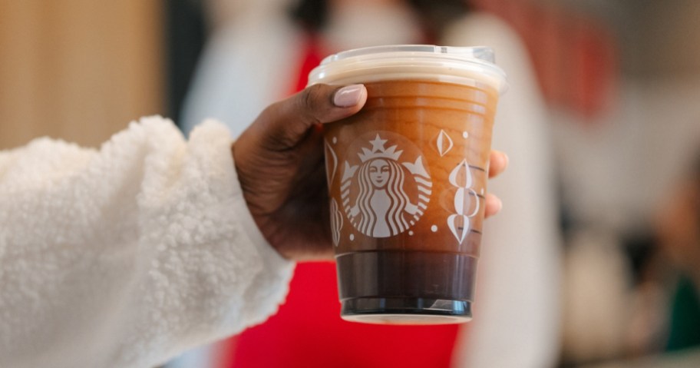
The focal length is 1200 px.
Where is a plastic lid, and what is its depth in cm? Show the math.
Position in the image: (411, 66)
Endpoints: (312, 71), (502, 69)
Span in pixels = √((502 − 312)² + (71 − 69)²) = 190 px
Actual span ≈ 9.7 cm
Depth = focal length × actual span ÷ span in pixels = 1200 × 9.7 ÷ 190 = 61.3 cm
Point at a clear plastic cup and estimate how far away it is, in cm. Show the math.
Position in the image: (411, 179)
Endpoints: (399, 322), (420, 45)
Span in pixels = √((420 − 399)² + (322 − 45)²) = 278 px
Actual span ≈ 14.0 cm
Depth = focal length × actual span ÷ span in pixels = 1200 × 14.0 ÷ 278 = 60.4 cm
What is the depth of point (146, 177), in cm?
67.7
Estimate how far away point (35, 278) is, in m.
0.684
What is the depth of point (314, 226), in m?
0.725
